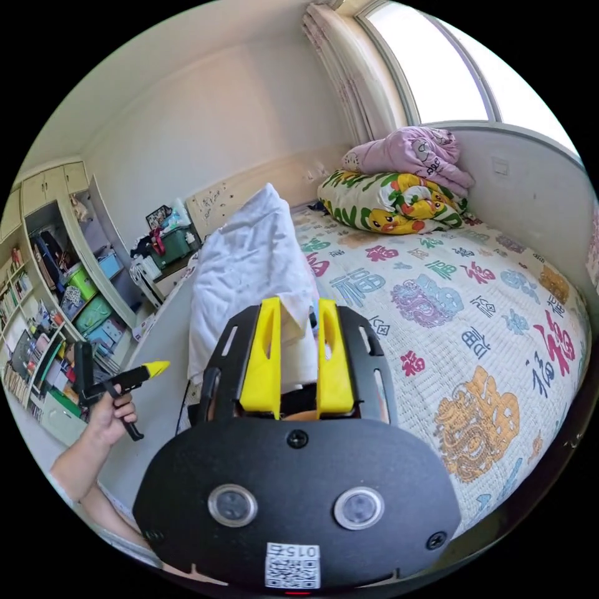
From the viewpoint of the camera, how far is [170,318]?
4.039 feet

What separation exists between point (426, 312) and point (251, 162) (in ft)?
10.823

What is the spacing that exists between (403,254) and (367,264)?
0.264m

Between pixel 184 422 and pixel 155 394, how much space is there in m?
0.324

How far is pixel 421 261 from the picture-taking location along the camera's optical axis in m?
0.904

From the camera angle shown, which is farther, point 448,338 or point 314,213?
point 314,213

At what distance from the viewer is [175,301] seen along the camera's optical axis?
149.2 cm

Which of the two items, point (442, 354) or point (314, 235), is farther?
point (314, 235)

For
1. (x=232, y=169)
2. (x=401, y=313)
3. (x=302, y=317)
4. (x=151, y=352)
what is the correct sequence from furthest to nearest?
(x=232, y=169) > (x=151, y=352) > (x=401, y=313) > (x=302, y=317)

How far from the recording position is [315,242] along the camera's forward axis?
1.515 meters

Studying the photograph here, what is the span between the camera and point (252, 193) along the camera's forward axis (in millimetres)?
2518

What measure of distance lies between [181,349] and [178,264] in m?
2.419

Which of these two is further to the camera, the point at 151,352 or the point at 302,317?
the point at 151,352

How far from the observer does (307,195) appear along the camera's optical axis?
277.7 cm

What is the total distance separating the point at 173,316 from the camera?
1.243 meters

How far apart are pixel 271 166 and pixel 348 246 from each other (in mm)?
2402

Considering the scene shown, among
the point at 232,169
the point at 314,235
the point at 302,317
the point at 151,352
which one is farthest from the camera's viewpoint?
the point at 232,169

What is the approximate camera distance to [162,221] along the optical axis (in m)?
2.377

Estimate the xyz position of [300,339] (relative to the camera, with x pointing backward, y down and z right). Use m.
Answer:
(-0.340, 0.066, -0.003)

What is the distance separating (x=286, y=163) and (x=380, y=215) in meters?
2.338

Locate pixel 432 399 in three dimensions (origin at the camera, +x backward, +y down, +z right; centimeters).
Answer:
(-40.0, 28.1, 39.2)

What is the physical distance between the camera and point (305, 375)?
0.328 meters

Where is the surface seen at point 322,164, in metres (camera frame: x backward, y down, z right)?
(-2.508, -2.456, 0.353)
